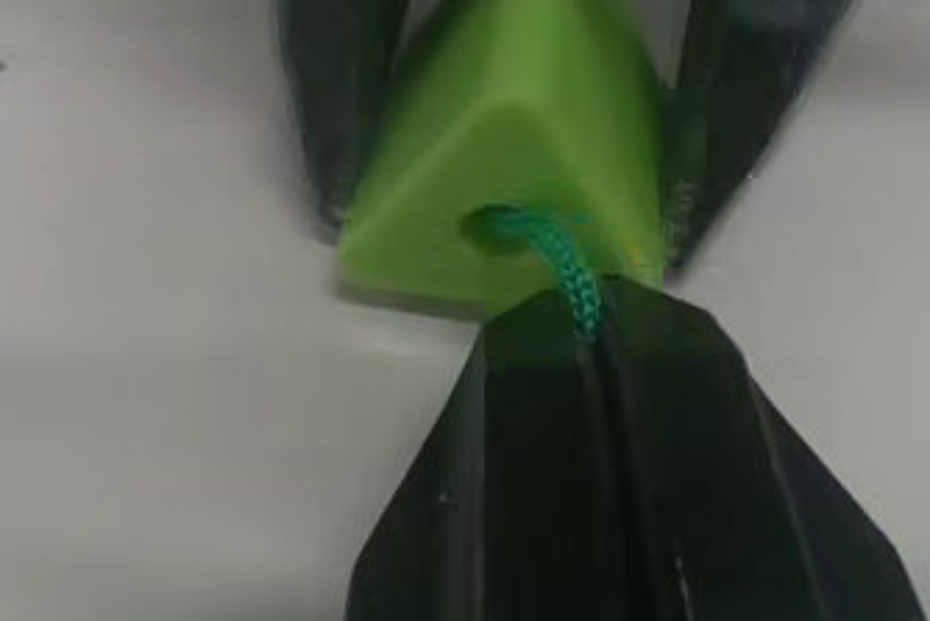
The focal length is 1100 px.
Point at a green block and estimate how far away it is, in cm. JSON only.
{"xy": [524, 90], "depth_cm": 9.5}
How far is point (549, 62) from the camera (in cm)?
9.8
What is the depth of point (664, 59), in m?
0.12
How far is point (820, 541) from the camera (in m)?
0.07
